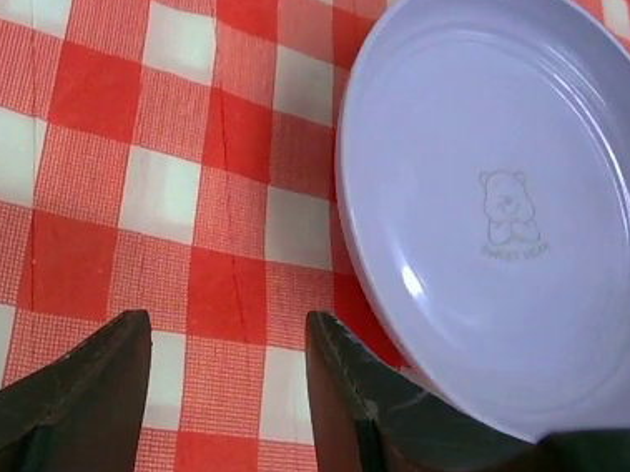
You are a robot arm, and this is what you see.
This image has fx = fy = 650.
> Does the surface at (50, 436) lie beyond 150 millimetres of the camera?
nope
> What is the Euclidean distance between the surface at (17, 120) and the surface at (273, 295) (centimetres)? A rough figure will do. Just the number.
11
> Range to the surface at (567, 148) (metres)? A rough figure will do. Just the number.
0.33
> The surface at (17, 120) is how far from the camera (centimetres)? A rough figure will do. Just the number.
21
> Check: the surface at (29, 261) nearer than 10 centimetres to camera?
nope
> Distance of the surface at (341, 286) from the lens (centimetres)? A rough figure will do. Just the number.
25
